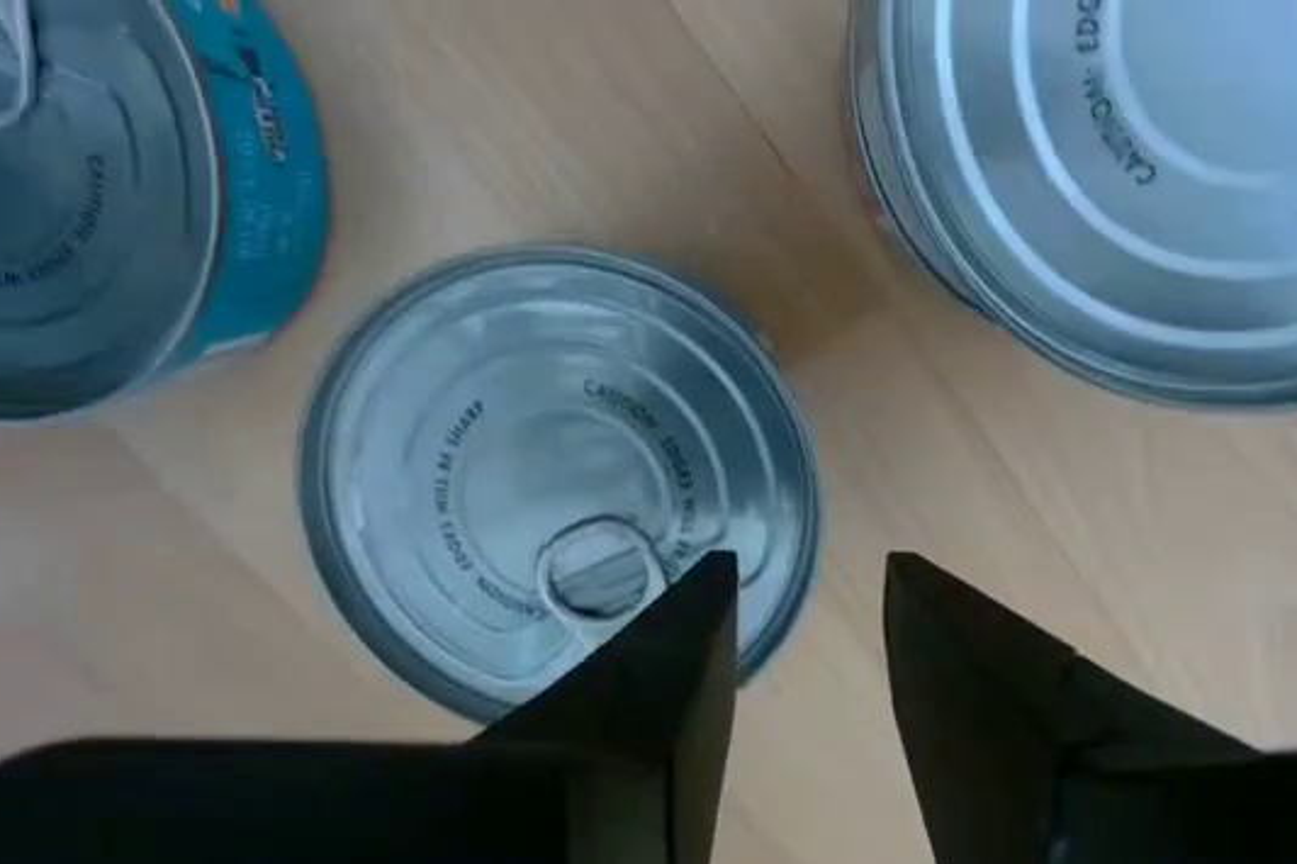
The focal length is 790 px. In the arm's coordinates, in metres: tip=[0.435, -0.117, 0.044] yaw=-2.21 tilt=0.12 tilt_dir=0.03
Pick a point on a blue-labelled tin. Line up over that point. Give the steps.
Blue-labelled tin: at (108, 198)
Going straight down, the gripper lands at: (816, 475)
Error right in the picture: about -0.111 m
Error up in the picture: about 0.052 m
Picture right, in the arm's axes = (cos(yaw), sin(yaw)) = (cos(-2.21), sin(-2.21)) = (-0.597, -0.803)
Picture up, in the arm's axes = (-sin(yaw), cos(yaw)) = (0.803, -0.597)
Move = error right * picture right + error up * picture up = -0.111 * (-0.597, -0.803) + 0.052 * (0.803, -0.597) = (0.108, 0.058) m
Target = tip + move = (0.435, -0.117) + (0.108, 0.058) = (0.543, -0.059) m
Length of the move = sqrt(0.108^2 + 0.058^2) = 0.123 m
Lined up before moving (within 0.02 m)? 0.123 >= 0.02, so no
